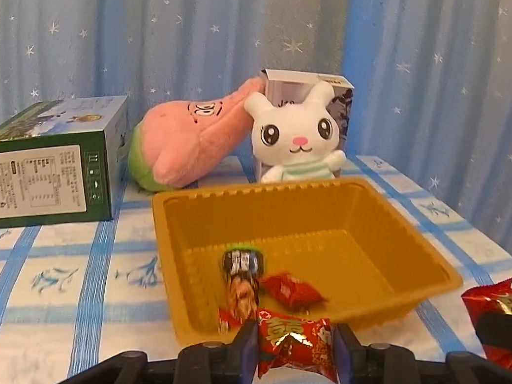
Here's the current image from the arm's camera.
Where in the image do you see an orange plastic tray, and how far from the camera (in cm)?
[406, 235], 40cm
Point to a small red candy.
[290, 290]
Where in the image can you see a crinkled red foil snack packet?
[295, 345]
